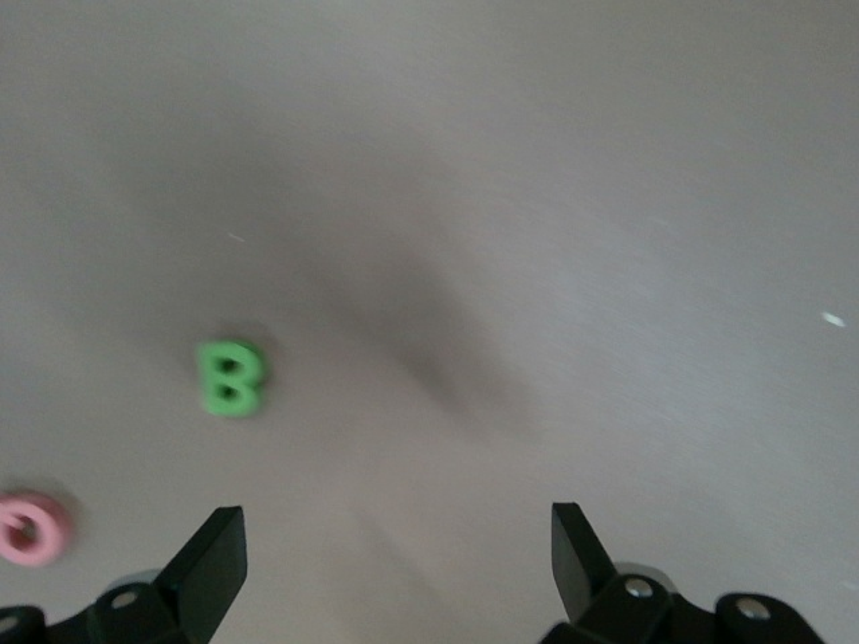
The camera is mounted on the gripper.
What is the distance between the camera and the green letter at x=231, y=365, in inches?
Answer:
8.8 inches
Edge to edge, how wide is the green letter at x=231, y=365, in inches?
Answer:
1.0 inches
